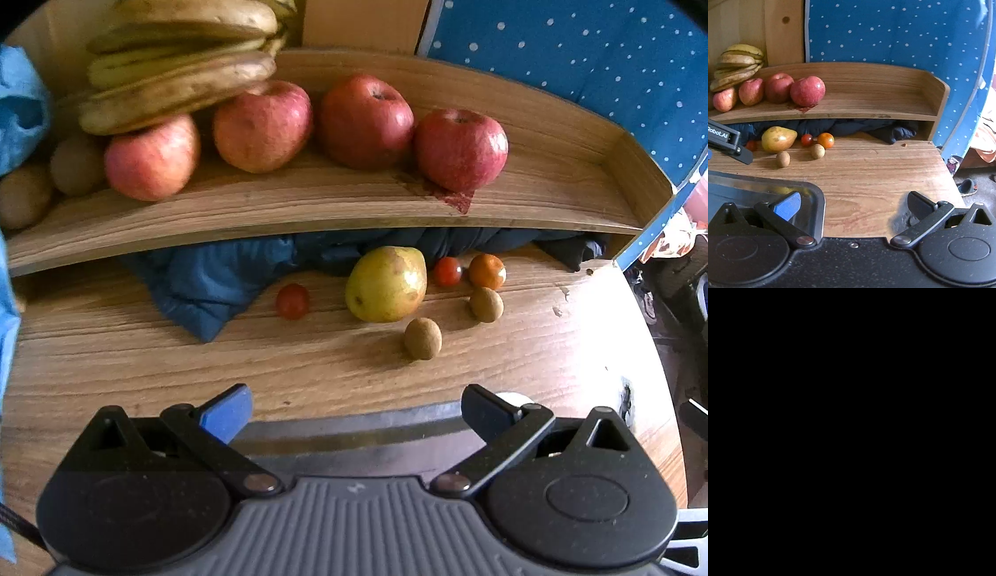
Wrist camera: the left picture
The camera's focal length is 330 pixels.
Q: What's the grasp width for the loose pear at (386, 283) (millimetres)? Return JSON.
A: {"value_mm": 55}
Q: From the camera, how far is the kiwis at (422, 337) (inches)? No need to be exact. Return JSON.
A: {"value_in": 9}
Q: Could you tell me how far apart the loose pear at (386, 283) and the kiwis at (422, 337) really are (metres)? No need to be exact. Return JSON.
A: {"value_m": 0.05}
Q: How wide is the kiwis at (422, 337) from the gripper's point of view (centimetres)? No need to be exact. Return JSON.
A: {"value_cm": 3}
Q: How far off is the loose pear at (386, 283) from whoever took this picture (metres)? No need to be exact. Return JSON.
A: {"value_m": 0.20}
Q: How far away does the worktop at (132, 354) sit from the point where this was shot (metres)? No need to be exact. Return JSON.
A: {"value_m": 0.20}
